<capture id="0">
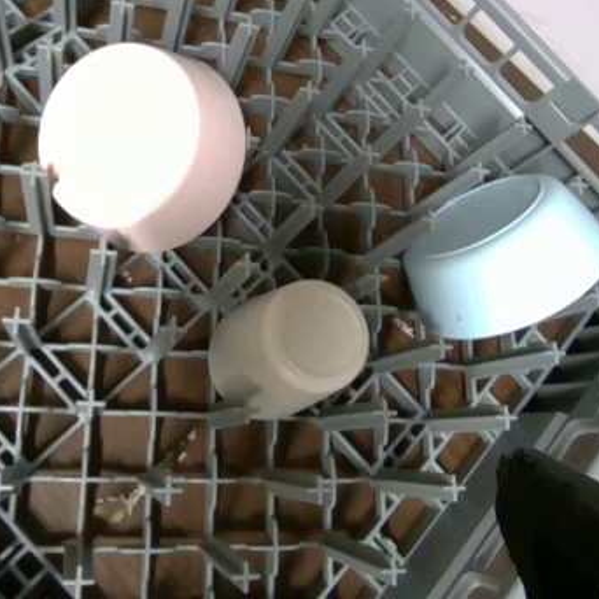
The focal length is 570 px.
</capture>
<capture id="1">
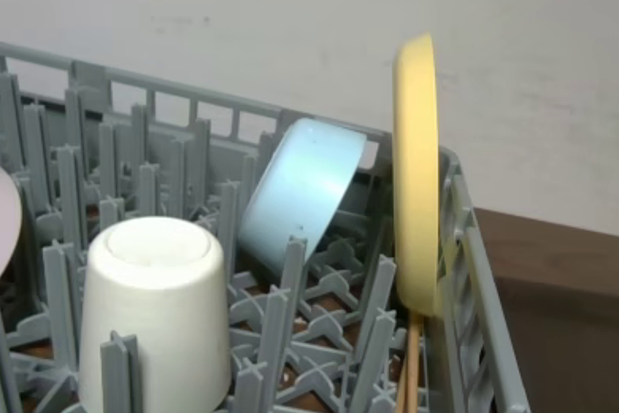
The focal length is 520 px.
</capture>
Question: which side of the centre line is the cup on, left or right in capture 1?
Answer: left

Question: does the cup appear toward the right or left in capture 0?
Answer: left

